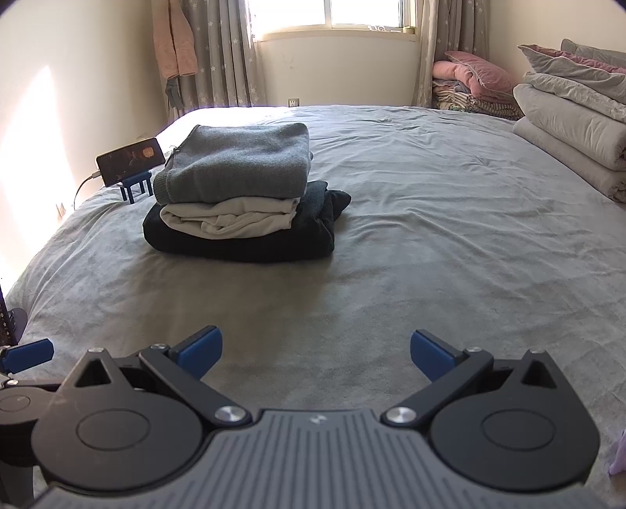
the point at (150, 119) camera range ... 1.76 metres
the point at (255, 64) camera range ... 1.78 metres
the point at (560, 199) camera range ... 0.50 metres
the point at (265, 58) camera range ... 1.83 metres
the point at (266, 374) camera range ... 0.24 metres
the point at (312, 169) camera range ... 0.59 metres
